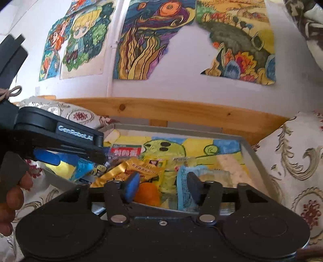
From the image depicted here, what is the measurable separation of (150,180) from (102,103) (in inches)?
12.30

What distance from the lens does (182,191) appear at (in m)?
0.180

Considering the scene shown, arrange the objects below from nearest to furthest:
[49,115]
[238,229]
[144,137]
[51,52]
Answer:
1. [238,229]
2. [49,115]
3. [144,137]
4. [51,52]

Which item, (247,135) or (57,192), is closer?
(57,192)

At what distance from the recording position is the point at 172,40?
0.394 metres

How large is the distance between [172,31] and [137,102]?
0.861 ft

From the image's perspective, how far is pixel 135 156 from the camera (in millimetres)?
278

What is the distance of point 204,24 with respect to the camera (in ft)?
1.168

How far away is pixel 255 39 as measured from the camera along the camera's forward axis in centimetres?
32.3

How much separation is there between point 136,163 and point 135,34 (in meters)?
0.437

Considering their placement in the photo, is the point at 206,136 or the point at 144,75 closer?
the point at 206,136

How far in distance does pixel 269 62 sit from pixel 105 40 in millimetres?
567

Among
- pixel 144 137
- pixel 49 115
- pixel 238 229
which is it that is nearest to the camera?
pixel 238 229

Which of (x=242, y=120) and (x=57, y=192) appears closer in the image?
(x=57, y=192)

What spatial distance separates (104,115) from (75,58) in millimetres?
334

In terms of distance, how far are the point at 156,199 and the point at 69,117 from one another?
0.982 ft

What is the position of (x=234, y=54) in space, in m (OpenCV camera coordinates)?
(0.209, -0.249, 0.359)

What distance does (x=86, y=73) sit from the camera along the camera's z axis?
0.487 meters

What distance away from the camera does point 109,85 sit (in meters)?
0.470

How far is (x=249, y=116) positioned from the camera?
32.3 cm

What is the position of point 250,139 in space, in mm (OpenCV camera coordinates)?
(215, 2, 329)

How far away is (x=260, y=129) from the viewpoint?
31.9 cm

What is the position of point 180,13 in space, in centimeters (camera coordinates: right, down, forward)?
(5.7, -41.2, 36.6)
